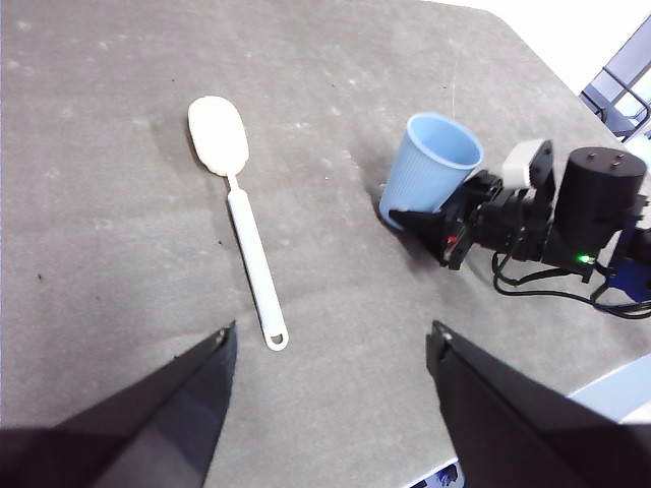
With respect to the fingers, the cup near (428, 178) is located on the right.
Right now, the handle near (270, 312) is 27.3 centimetres from the gripper tips.
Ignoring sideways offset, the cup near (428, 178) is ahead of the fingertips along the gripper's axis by 32.2 centimetres.
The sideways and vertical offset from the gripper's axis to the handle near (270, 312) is 5.4 centimetres to the left and 12.3 centimetres down.
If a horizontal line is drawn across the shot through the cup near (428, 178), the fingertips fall below it.
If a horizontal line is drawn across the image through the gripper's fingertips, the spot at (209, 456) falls below it.
